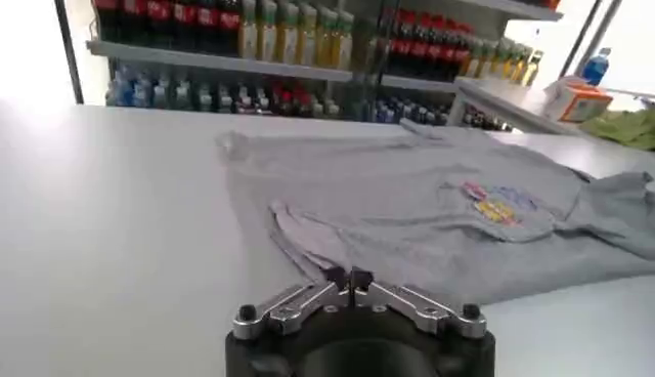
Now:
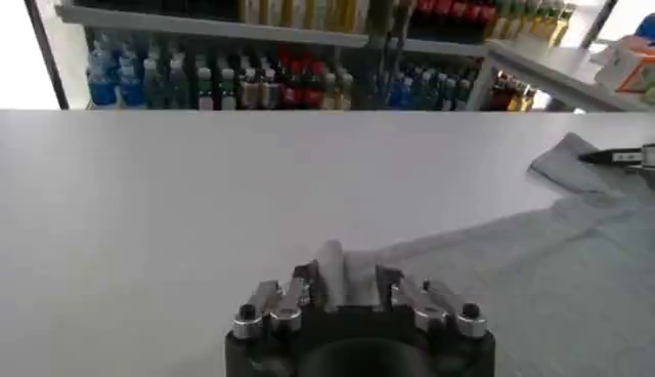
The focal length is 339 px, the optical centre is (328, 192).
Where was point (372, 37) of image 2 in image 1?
[355, 73]
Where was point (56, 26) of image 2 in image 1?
[85, 57]
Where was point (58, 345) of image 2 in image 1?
[58, 218]
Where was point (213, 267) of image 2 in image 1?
[163, 194]
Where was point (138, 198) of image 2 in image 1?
[122, 156]
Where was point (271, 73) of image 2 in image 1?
[265, 101]
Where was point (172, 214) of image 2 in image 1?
[143, 166]
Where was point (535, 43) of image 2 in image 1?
[497, 81]
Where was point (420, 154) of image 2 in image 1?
[345, 148]
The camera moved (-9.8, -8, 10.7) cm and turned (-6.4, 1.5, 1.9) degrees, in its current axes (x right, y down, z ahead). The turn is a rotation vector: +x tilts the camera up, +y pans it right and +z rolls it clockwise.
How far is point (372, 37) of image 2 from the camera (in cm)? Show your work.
Match in image 1: (355, 73)
Lens distortion: small
Without the rotation = (355, 73) rotated by (6.4, -1.5, -1.9) degrees = (342, 28)
Parallax in x = 342 - 372 = -30 px
Pixels from centre = 342 - 328 = 14 px
Depth = (focal length * move right - pixels from centre * move ahead) / parallax = (339 * (-9.8) - 14 * 10.7) / (-30) = (-3322.2 - 149.8) / (-30) = -3472 / (-30) = 115.7 cm
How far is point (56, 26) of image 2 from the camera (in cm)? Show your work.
Match in image 1: (85, 57)
Lens distortion: small
Without the rotation = (85, 57) rotated by (6.4, -1.5, -1.9) degrees = (53, 17)
Parallax in y = 17 - 26 = -9 px, too small to triangulate
Depth ~ 102.1 cm
